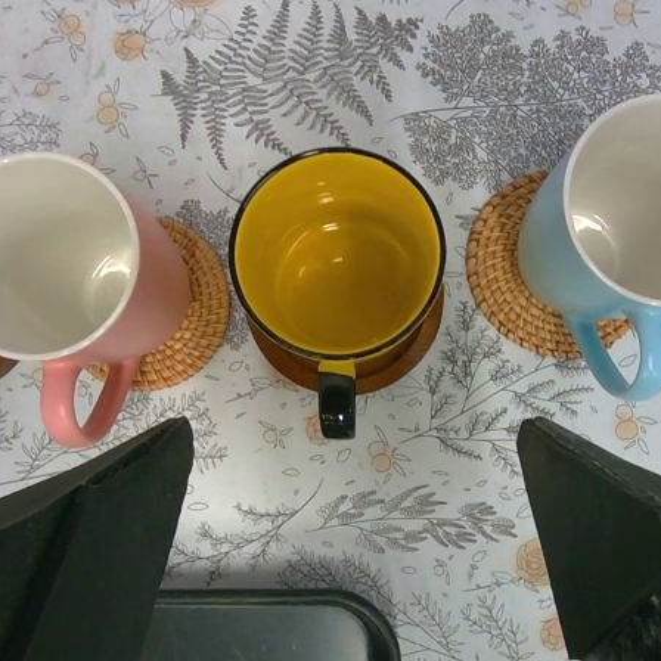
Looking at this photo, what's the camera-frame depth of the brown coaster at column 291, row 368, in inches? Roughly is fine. 13 in.
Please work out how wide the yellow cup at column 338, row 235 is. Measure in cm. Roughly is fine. Roughly 9 cm.
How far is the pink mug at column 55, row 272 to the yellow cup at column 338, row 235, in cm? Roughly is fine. roughly 15 cm
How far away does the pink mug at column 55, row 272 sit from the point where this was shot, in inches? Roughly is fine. Around 11 in.
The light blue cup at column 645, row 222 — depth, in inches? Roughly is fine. About 11 in.
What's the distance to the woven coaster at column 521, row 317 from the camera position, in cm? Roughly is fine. I'd say 32 cm.
